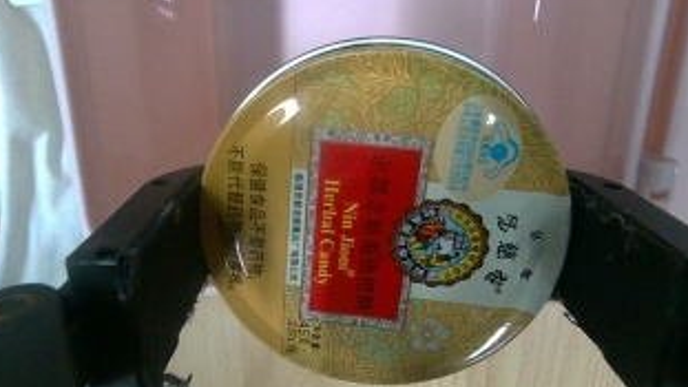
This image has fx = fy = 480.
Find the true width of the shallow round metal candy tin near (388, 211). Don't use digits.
seven centimetres
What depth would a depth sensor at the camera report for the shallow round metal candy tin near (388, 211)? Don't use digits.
nine centimetres
